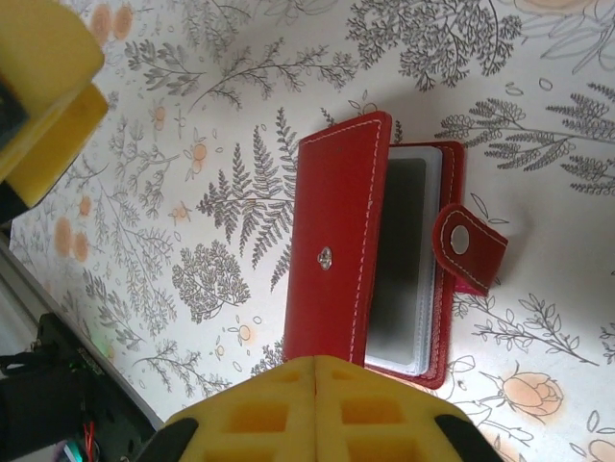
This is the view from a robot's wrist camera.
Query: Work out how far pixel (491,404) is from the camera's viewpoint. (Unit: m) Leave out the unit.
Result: 0.146
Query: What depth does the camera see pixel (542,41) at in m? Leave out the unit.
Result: 0.138
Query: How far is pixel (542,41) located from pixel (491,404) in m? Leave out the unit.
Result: 0.140
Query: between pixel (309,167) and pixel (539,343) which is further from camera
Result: pixel (309,167)
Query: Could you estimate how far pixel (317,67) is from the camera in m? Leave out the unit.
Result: 0.197
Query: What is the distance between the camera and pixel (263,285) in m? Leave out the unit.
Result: 0.217
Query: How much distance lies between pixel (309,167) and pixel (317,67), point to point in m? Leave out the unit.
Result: 0.066
